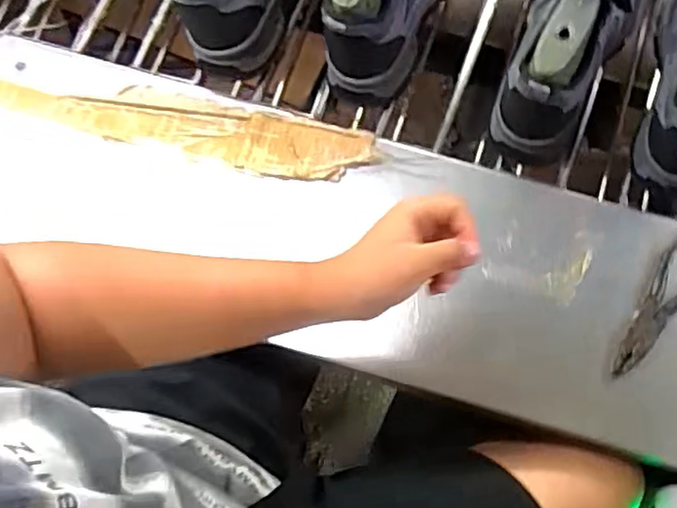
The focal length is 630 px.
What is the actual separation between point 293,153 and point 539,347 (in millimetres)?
323

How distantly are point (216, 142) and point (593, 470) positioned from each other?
512 millimetres

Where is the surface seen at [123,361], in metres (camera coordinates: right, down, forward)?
(-0.142, 0.077, 0.465)

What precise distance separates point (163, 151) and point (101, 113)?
0.271ft

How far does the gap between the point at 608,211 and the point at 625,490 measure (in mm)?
288

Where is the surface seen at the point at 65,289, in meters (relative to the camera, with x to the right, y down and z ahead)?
(-0.169, 0.027, 0.449)

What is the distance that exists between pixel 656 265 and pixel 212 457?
0.458m

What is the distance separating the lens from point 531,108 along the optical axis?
0.626 meters

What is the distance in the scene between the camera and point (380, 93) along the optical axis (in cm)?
72.5

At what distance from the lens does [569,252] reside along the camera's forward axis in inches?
23.84

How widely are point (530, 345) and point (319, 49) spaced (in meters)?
1.157

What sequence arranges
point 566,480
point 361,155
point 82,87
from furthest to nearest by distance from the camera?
point 82,87 > point 361,155 > point 566,480

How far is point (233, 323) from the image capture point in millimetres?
458

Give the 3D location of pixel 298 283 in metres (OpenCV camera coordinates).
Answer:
(-0.024, 0.023, 0.457)

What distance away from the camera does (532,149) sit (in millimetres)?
659

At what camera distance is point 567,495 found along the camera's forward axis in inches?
21.67

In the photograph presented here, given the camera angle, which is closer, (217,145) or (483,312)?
(483,312)

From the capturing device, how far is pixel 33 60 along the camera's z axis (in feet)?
2.554

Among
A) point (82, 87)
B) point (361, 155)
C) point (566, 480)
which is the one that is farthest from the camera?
point (82, 87)

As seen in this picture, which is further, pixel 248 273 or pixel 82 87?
pixel 82 87

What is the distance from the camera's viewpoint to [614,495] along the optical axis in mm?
559

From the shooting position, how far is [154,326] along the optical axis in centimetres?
45.4
